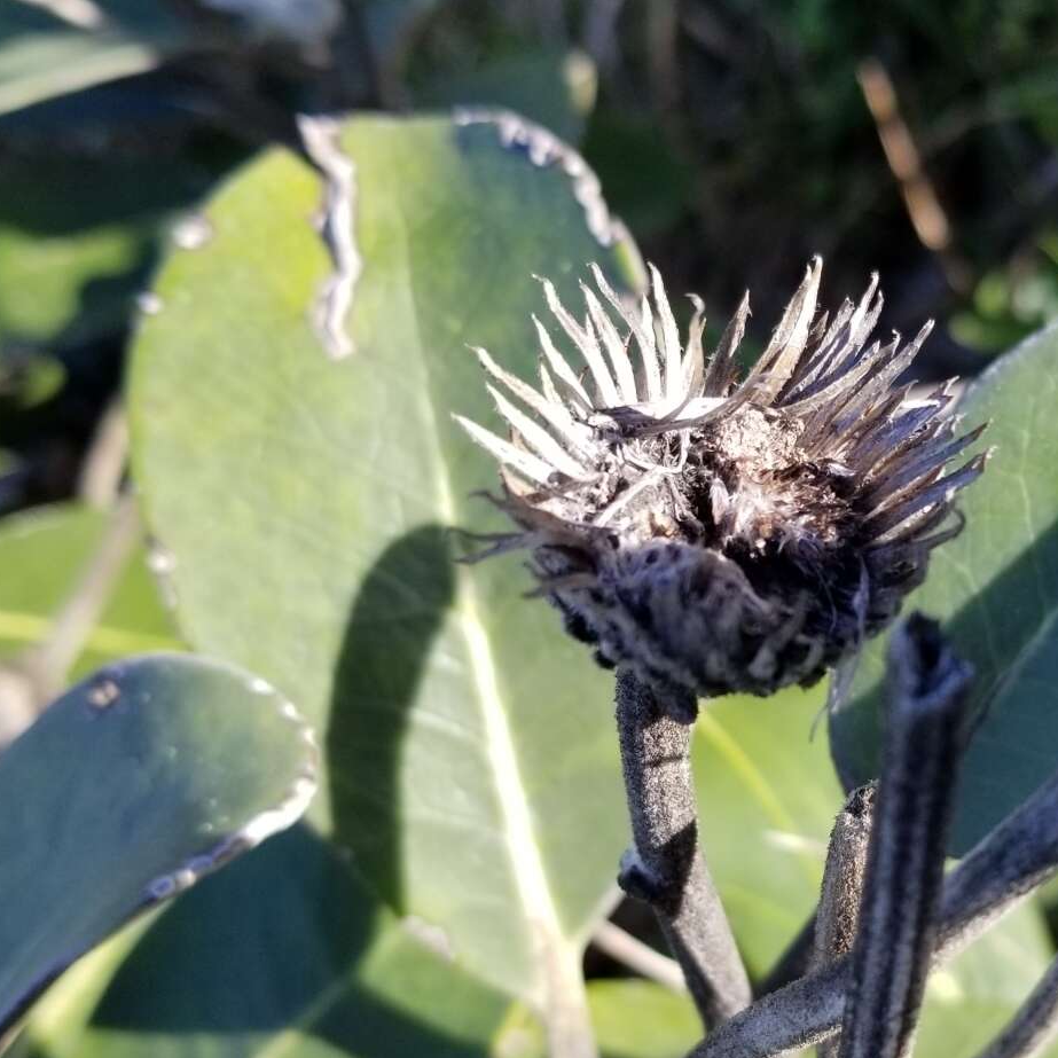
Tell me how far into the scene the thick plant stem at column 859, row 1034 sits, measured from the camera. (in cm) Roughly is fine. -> 17
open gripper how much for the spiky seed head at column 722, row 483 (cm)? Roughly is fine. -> 4
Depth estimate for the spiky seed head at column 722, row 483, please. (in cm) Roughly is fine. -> 18
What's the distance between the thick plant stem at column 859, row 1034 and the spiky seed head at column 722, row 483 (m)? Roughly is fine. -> 0.04
